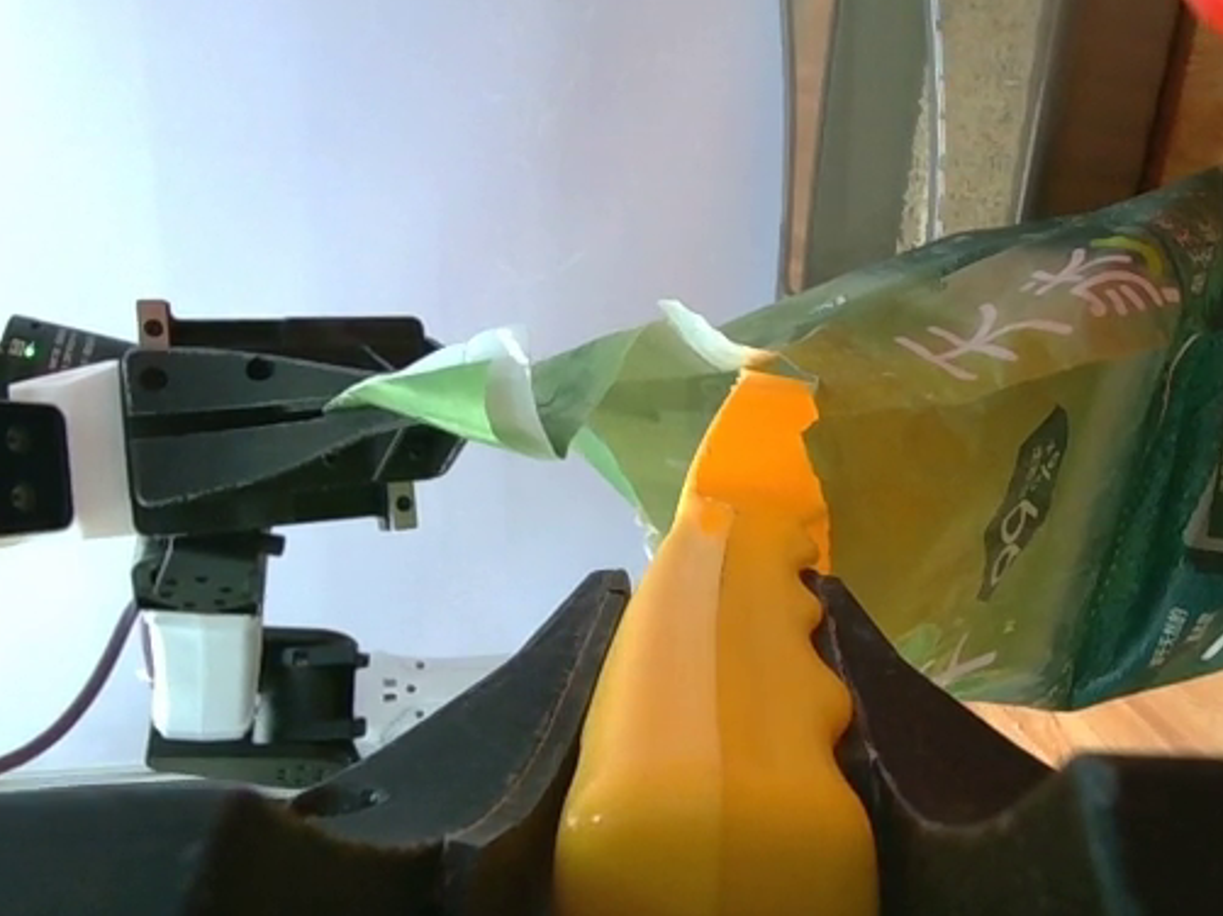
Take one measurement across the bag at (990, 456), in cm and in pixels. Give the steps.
True size ~ 12.1 cm
Edge pixels: (943, 241), (1046, 704)
Size in the image = sqrt((1046 - 943)**2 + (704 - 241)**2) = 474 px
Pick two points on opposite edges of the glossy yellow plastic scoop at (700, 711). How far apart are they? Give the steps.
True size ~ 2.2 cm
Edge pixels: (590, 711), (849, 711)
Size in the image = 849 - 590 = 259 px
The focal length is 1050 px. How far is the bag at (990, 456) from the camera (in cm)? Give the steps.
Distance from the camera = focal length * true size / size in the image = 1050 * 12.1 / 474 = 26.8 cm
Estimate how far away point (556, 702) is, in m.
0.09
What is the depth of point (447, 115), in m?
0.89
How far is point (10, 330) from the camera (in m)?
0.39
